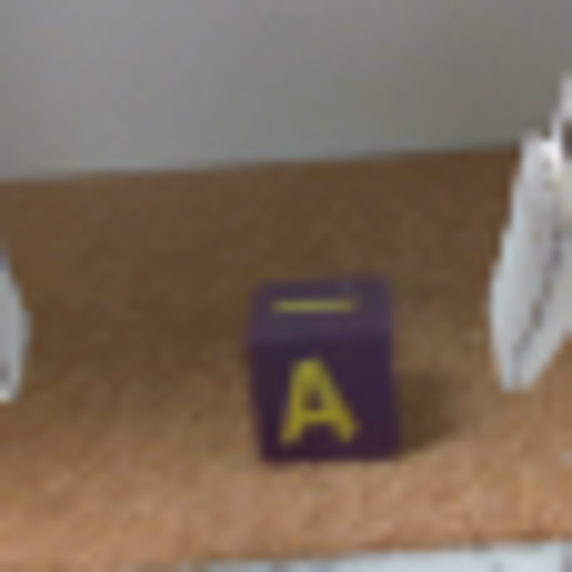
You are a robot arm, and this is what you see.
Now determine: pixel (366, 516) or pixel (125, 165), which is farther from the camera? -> Pixel (125, 165)
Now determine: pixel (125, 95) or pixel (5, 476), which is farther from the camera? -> Pixel (125, 95)
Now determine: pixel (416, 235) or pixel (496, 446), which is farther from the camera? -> Pixel (416, 235)
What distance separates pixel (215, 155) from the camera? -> ~0.464 m
